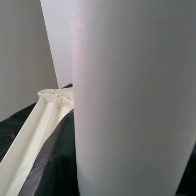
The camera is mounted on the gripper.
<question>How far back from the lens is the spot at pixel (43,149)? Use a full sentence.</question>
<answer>Seen from the camera, the spot at pixel (43,149) lies at a depth of 6.4 centimetres.</answer>
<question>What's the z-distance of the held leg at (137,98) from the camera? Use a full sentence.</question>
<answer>From the lens, the held leg at (137,98) is about 4.6 centimetres away.</answer>
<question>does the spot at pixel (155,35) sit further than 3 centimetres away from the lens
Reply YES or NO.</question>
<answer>YES.</answer>
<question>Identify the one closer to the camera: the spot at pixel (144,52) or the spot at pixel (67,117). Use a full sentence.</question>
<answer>Measured from the camera, the closer of the spot at pixel (144,52) and the spot at pixel (67,117) is the spot at pixel (144,52).</answer>
